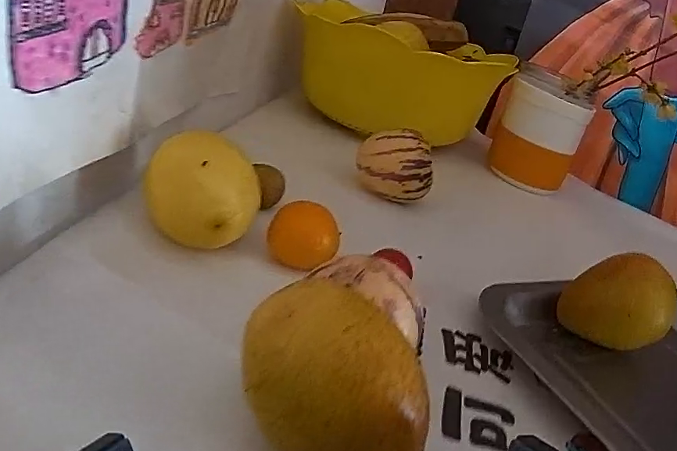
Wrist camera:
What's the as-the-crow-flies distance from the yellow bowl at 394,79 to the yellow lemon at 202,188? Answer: 9.6 in
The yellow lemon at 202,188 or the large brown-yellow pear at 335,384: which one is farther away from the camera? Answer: The yellow lemon
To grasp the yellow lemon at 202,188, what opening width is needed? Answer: 2.3 in
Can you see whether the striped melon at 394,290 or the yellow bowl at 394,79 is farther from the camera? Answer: The yellow bowl
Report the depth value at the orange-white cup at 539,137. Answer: 18.7 in
